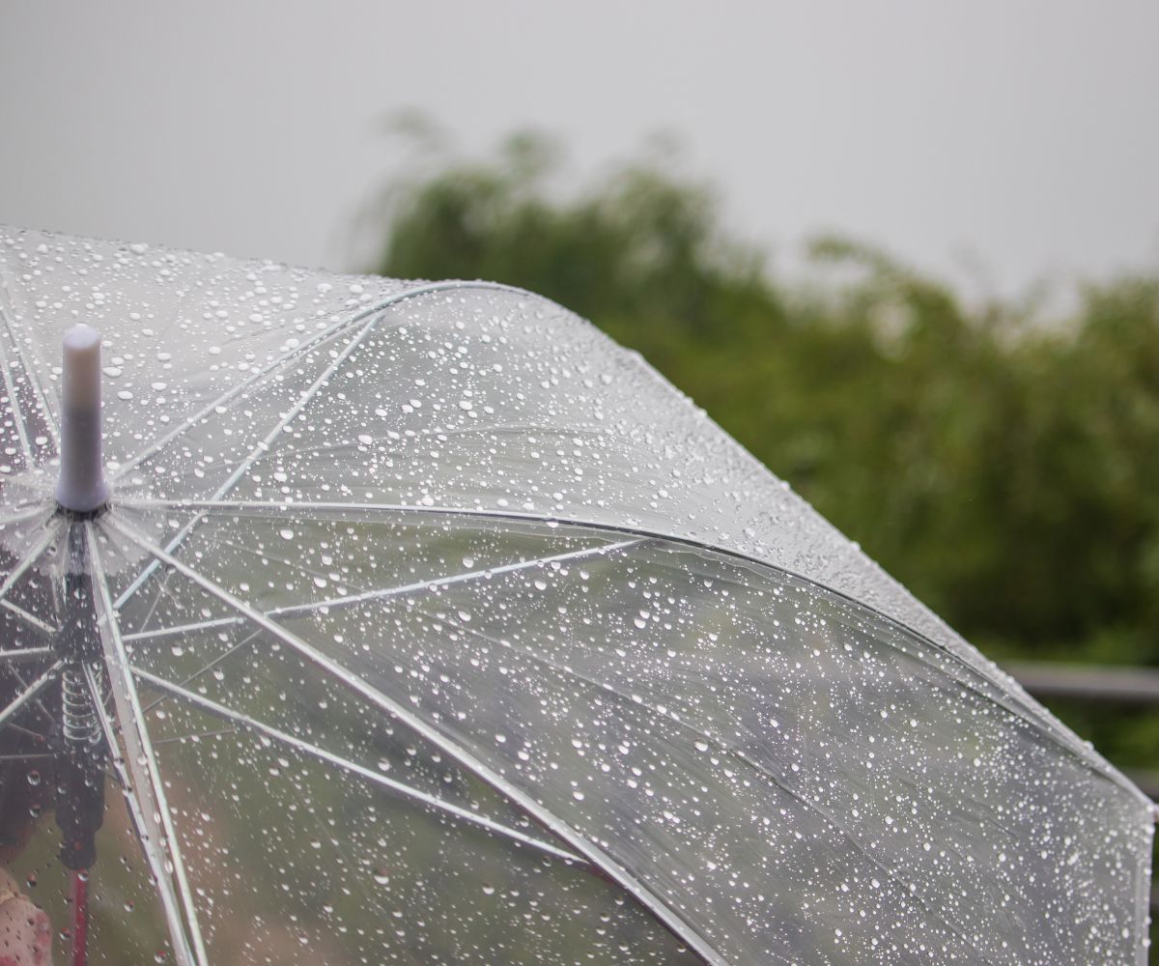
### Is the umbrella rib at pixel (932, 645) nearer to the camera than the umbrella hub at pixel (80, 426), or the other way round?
The umbrella hub.

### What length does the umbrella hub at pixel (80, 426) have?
Approx. 7 cm.

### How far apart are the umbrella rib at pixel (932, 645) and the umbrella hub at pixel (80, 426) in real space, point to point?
Approx. 41 cm.

